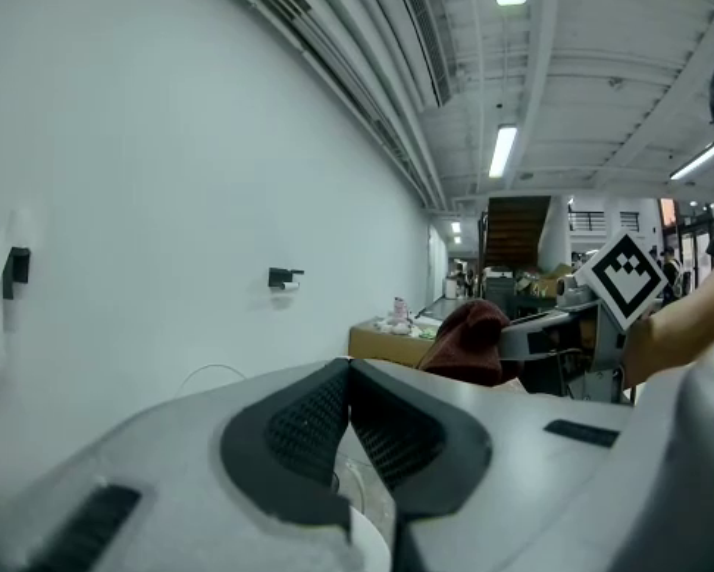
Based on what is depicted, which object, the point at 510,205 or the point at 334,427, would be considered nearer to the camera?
the point at 334,427

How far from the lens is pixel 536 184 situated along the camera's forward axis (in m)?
3.095

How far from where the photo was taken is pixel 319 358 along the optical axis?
1546 millimetres

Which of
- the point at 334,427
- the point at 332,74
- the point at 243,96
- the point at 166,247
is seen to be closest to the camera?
the point at 334,427

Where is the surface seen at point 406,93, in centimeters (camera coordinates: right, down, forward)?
(43.1, -157.2, 140.5)

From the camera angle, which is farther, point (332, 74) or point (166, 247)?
point (332, 74)

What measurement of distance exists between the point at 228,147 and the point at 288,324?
3.161ft

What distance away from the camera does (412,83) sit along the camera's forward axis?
132.9 cm

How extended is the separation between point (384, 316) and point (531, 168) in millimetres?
3186

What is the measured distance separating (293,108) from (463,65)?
5.146 feet

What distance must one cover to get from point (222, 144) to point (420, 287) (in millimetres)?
4124

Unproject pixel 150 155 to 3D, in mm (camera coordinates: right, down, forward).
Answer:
(-711, -421, 499)

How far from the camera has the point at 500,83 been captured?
4.399 feet

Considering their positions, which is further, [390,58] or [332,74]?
[332,74]

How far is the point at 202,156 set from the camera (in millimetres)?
670

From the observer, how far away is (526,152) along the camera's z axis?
7.644 ft

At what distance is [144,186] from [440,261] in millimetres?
5023

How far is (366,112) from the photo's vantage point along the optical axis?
67.05 inches

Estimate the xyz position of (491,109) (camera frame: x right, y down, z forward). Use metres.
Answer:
(1.484, -1.825, 1.720)

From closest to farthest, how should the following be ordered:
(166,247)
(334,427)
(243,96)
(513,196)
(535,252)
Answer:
(334,427)
(166,247)
(243,96)
(513,196)
(535,252)

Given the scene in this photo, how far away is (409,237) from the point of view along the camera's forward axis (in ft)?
11.015

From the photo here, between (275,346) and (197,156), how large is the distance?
98.9 centimetres

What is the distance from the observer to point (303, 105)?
111.1 centimetres
